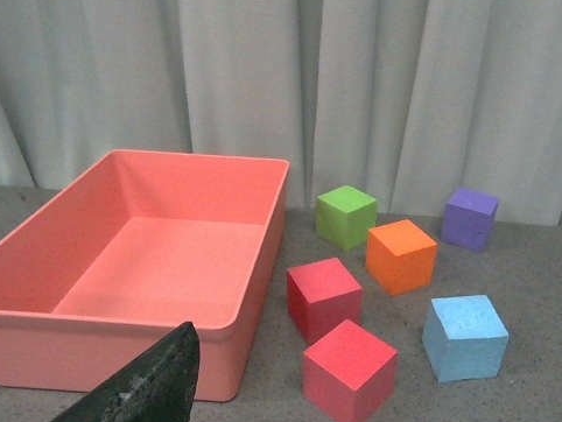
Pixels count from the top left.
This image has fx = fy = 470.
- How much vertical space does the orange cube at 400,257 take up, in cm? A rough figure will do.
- 6 cm
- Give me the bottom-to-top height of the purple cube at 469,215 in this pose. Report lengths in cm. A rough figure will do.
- 6 cm
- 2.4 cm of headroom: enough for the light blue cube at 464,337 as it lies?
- no
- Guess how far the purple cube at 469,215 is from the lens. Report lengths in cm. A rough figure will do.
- 63 cm
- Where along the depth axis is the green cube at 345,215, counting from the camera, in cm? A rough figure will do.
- 60 cm
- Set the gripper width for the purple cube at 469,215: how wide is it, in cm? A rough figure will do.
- 7 cm
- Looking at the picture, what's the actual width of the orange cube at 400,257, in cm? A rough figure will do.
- 9 cm
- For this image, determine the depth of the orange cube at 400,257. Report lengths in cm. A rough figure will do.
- 53 cm
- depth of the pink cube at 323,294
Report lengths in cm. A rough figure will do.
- 46 cm
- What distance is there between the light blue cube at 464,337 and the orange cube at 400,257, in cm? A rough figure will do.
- 14 cm
